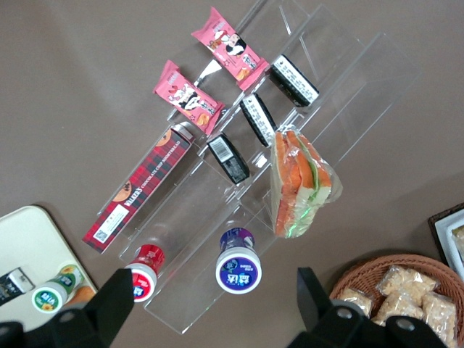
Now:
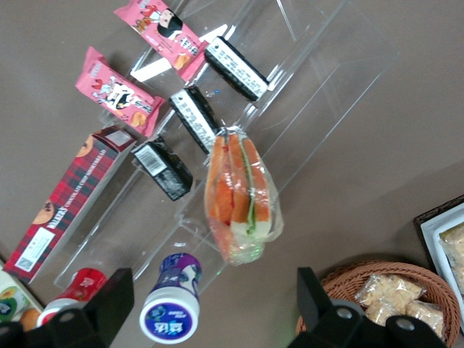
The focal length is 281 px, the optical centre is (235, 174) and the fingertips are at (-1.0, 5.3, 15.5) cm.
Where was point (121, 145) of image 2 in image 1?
[190, 139]
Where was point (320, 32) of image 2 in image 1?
[361, 54]
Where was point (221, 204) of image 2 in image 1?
[292, 175]
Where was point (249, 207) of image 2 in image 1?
[315, 177]
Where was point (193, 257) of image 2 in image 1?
[248, 231]
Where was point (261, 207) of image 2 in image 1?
[323, 177]
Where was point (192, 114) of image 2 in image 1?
[258, 113]
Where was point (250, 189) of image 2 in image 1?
[313, 166]
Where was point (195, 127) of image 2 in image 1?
[259, 124]
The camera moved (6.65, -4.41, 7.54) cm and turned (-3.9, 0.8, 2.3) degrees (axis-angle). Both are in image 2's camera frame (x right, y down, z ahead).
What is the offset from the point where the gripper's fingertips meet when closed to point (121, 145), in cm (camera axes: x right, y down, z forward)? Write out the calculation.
Same point in image 1: (190, 139)
Lens distortion: small
Corrected for the turn = (190, 139) rotated by (3.9, -0.8, -2.3) degrees = (184, 121)
Disparity in x = 184 − 121 = 63 px
Pixels from centre = 184 − 235 = -51 px
Depth = (focal length × move right − pixels from centre × move ahead) ÷ disparity = (281 × 6.65 − (-51) × 7.54) ÷ 63 = (1868.65 − (-384.54)) ÷ 63 = 2253.19 ÷ 63 = 35.8 cm
Right of the camera ≈ -14.7 cm
Down from the camera ≈ -3.8 cm
From the fingertips = (right, down, depth) − fingertips = (-14.7, -3.8, 35.8) − (-1.0, 5.3, 15.5) = (-13.7, -9.1, 20.3) cm
Between the fingers? no
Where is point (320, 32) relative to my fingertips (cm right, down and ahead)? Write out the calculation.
Same point in image 1: (361, 54)
Lens distortion: small
Corrected for the turn = (361, 54) rotated by (3.9, -0.8, -2.3) degrees = (355, 26)
Disparity in x = 355 − 320 = 35 px
Pixels from centre = 355 − 235 = 120 px
Depth = (focal length × move right − pixels from centre × move ahead) ÷ disparity = (281 × 6.65 − 120 × 7.54) ÷ 35 = (1868.65 − 904.8) ÷ 35 = 963.85 ÷ 35 = 27.5 cm
Right of the camera ≈ 8.4 cm
Down from the camera ≈ -14.0 cm
From the fingertips = (right, down, depth) − fingertips = (8.4, -14.0, 27.5) − (-1.0, 5.3, 15.5) = (9.4, -19.3, 12.0) cm
Between the fingers? no
